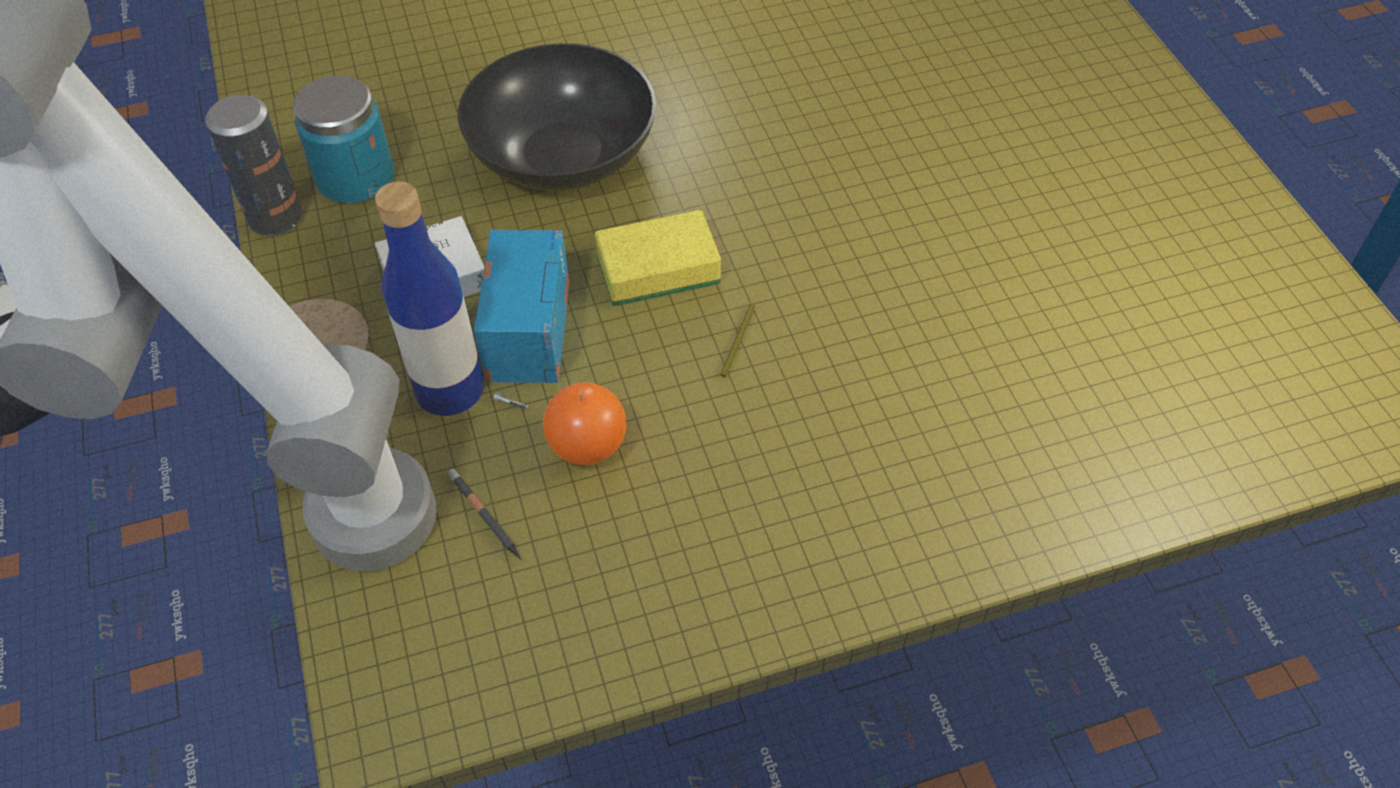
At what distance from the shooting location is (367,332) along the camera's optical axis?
1155mm

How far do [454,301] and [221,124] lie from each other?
303mm

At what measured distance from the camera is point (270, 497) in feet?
6.62

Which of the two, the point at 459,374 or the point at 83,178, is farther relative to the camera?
the point at 459,374

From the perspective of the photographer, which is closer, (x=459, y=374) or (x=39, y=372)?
(x=39, y=372)

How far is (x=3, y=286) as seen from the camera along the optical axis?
92.4 centimetres

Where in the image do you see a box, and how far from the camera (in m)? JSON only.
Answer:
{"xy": [522, 306], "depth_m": 1.084}

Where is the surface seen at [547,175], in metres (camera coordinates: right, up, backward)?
(-0.141, 0.202, -1.194)

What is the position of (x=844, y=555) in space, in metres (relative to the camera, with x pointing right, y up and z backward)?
(0.114, -0.127, -1.019)

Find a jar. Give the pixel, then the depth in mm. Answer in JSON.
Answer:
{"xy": [343, 138], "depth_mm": 1190}

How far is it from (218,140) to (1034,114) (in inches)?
31.12

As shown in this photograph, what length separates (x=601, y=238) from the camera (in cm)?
118.0

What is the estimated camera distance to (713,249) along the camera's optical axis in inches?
46.07

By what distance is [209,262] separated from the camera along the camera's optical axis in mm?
786

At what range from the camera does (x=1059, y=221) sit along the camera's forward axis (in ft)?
4.05

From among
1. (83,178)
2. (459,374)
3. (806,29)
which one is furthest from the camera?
(806,29)

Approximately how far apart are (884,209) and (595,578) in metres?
0.48

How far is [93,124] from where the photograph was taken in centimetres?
70.6

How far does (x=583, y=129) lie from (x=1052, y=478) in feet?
1.92
